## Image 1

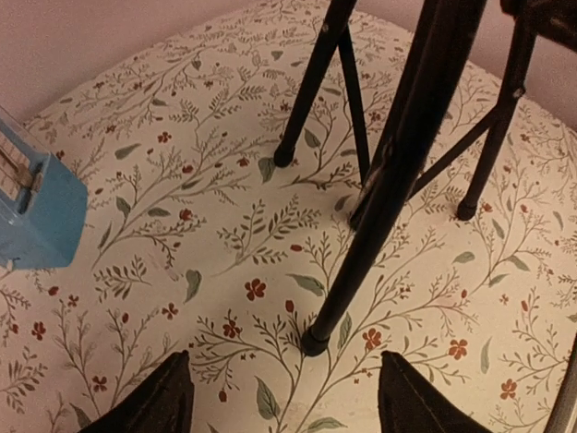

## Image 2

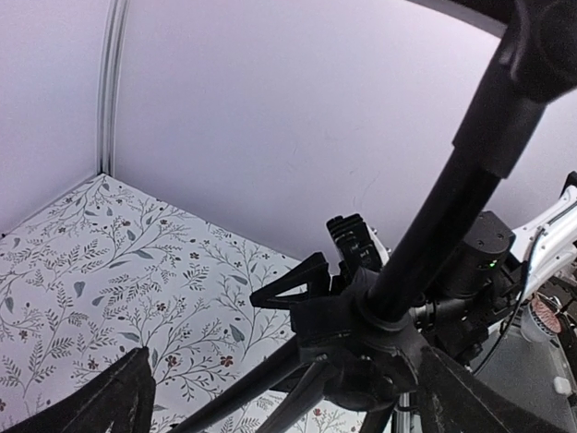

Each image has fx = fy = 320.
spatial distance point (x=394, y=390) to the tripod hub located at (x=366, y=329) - 2.9 cm
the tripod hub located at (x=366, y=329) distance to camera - 11.6 cm
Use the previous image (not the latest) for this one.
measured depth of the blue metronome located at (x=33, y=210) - 19.3 cm
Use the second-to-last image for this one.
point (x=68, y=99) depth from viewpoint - 37.1 cm
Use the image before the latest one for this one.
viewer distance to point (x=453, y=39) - 7.0 cm
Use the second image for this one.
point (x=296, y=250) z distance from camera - 66.8 cm
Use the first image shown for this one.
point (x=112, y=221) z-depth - 26.3 cm
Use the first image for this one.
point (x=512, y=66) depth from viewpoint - 13.1 cm
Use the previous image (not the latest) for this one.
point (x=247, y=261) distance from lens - 24.8 cm
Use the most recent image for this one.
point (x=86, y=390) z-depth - 6.2 cm
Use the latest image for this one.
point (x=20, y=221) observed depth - 45.0 cm
